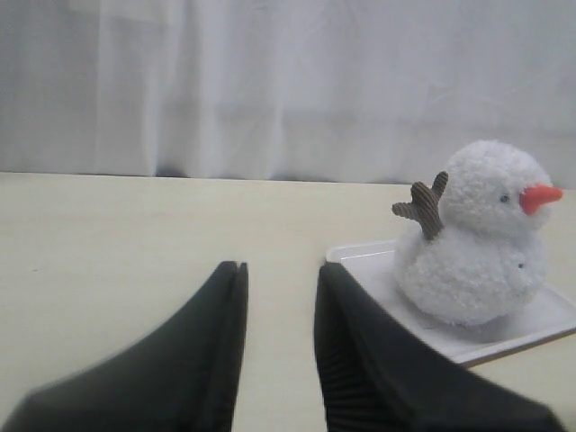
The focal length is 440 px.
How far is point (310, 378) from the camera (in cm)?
37.1
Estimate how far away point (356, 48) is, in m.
0.685
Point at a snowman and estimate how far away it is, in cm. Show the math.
Location: (476, 238)
Edges: (407, 296), (548, 178)
Size in the image = √((548 − 407)² + (296 − 178)²) = 184 px
Actual size ≈ 17.1 cm
Depth = focal length × actual size / size in the image = 440 × 17.1 / 184 = 40.9 cm
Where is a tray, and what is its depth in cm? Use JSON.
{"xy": [360, 256], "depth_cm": 55.6}
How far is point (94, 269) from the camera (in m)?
0.458
